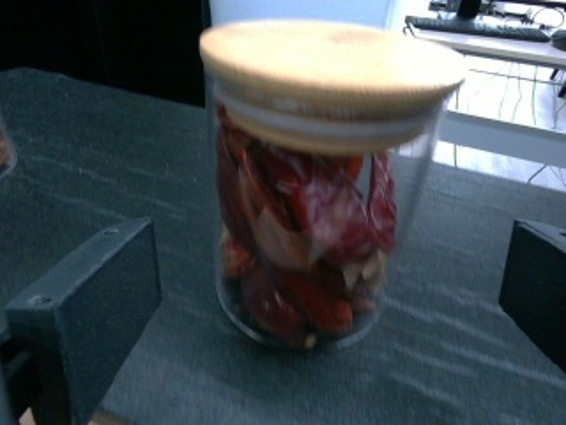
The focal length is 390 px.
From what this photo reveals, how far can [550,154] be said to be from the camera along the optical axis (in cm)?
152.7

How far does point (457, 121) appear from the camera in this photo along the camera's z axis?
163.2cm

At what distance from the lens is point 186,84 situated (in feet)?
4.810

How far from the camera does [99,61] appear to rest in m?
1.302

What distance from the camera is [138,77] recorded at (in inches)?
57.75

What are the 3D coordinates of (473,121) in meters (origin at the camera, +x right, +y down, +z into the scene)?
(0.808, -0.387, 1.602)

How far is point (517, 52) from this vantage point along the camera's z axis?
102.0 cm

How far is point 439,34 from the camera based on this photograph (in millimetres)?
1099

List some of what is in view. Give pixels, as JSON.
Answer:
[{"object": "chilli jar", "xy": [319, 186]}]

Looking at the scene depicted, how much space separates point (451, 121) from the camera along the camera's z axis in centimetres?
164.2
